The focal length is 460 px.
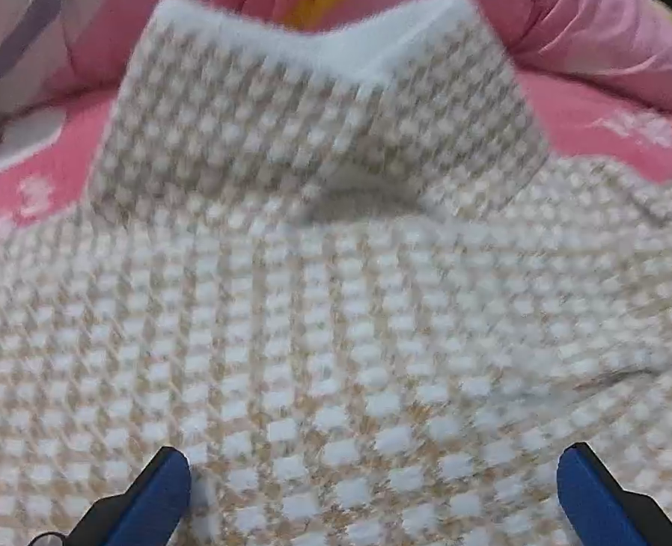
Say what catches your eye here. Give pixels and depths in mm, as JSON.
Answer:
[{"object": "beige-and-white houndstooth knit coat", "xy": [372, 372], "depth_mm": 138}]

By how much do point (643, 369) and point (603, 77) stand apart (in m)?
0.408

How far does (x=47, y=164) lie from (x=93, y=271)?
181 mm

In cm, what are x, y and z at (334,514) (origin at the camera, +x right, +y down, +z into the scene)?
(-0.1, 6.2, 10.7)

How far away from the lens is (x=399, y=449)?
120 mm

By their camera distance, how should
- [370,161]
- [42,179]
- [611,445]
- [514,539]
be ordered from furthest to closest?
[42,179] > [370,161] > [611,445] > [514,539]

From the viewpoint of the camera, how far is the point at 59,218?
209 millimetres

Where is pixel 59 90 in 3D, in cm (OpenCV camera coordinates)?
(-25.5, -17.4, 34.6)

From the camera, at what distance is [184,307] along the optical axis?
0.153m

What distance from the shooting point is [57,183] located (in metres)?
0.258

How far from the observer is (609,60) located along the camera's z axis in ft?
1.288

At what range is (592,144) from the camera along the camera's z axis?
302 mm

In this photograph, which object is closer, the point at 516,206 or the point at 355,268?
the point at 355,268

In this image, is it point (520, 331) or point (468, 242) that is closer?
point (520, 331)

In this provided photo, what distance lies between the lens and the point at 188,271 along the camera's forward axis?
0.541 feet

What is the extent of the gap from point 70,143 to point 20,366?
0.229 m

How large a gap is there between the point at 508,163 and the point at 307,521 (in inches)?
7.90

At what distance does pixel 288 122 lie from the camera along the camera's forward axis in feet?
0.657
